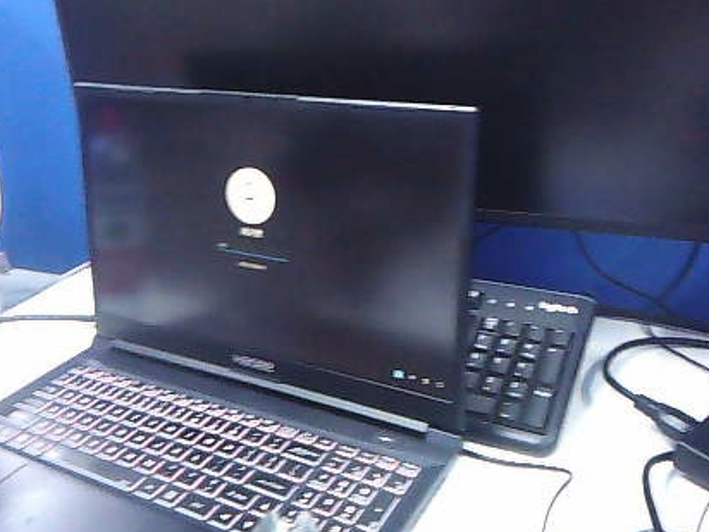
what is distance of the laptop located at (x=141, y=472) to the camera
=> 0.553 m
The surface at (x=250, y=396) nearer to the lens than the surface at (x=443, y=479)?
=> nope
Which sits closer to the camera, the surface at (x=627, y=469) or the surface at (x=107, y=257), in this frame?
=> the surface at (x=627, y=469)
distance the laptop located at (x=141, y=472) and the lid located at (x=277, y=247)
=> 0.184 m
